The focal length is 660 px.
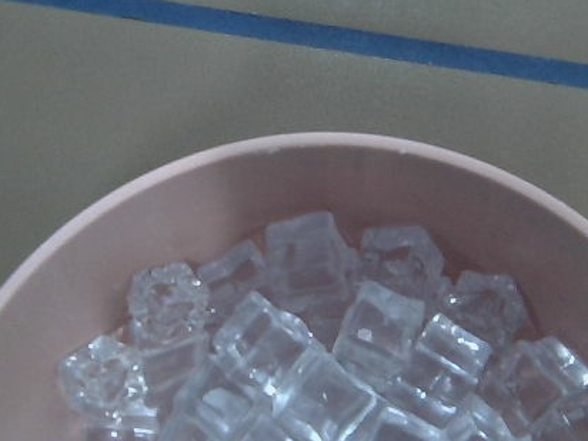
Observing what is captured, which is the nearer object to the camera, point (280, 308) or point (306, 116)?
point (280, 308)

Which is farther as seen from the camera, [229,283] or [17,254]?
[17,254]

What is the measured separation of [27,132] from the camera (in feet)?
0.87

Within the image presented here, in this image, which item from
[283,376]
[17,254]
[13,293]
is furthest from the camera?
[17,254]

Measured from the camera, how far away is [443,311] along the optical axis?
8.09 inches

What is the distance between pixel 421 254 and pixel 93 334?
0.11 metres

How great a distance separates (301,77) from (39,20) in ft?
0.36

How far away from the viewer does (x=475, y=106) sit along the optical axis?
0.26 metres

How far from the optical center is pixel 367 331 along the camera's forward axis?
0.20 meters

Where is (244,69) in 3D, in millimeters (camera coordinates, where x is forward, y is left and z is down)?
(267, 20, -61)

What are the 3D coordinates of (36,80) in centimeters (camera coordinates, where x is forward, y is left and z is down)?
(26.9, 10.5, -5.7)

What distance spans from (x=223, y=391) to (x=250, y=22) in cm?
15.1

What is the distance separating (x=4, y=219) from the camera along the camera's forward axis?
0.26 metres

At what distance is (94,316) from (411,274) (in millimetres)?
98

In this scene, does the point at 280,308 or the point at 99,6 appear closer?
the point at 280,308

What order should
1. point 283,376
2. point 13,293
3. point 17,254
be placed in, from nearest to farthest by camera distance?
point 13,293 < point 283,376 < point 17,254

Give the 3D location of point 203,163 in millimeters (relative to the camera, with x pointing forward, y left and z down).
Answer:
(162, 22, -14)

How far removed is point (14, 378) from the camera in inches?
7.02

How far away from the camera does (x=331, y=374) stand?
195mm

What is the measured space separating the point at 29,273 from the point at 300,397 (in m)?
0.08

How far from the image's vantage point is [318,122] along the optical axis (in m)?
0.26

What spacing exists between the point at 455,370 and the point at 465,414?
0.01 m

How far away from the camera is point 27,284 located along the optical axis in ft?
0.53
